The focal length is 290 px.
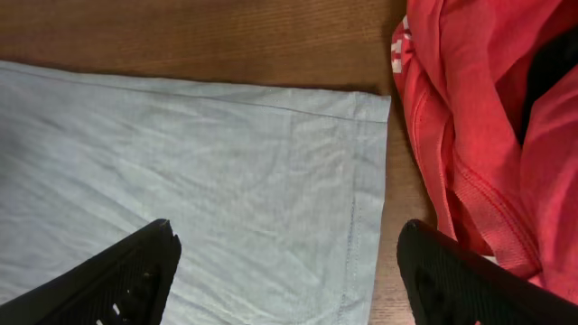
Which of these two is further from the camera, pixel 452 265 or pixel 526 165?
pixel 526 165

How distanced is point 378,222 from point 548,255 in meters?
0.09

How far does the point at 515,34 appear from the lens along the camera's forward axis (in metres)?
0.16

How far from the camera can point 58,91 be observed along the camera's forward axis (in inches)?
9.16

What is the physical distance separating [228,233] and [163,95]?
117 millimetres

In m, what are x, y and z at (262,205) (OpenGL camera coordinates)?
(-0.018, -0.033, -0.218)

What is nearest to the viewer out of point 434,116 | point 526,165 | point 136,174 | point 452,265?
point 452,265

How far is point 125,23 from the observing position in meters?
0.23

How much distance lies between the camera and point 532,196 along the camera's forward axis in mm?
143

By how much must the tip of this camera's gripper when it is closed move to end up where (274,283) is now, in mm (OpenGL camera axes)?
(-9, -57, -124)

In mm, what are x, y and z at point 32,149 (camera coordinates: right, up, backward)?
(-207, 10, -237)

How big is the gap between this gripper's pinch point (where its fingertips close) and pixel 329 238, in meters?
0.12

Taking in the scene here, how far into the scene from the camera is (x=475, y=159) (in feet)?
0.53

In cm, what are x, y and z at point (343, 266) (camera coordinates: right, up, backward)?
(4.2, -7.7, -21.3)

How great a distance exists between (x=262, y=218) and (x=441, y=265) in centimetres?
15.8

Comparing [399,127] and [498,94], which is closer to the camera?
[498,94]

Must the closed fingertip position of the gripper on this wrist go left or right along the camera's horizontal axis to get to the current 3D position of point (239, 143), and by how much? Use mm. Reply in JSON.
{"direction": "left", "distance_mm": 35}

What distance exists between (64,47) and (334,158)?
0.23m

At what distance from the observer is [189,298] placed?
0.743 ft

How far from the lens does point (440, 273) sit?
72mm

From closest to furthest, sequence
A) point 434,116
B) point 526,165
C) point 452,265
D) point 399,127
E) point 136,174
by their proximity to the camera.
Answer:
point 452,265 → point 526,165 → point 434,116 → point 399,127 → point 136,174

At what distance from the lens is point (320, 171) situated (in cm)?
21.3

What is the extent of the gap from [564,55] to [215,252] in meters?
0.24

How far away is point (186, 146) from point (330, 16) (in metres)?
0.14

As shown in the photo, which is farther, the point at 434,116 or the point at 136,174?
the point at 136,174

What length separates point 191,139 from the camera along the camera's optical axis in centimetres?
22.2

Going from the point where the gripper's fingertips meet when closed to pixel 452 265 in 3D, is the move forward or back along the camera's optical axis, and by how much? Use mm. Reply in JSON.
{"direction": "back", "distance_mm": 27}
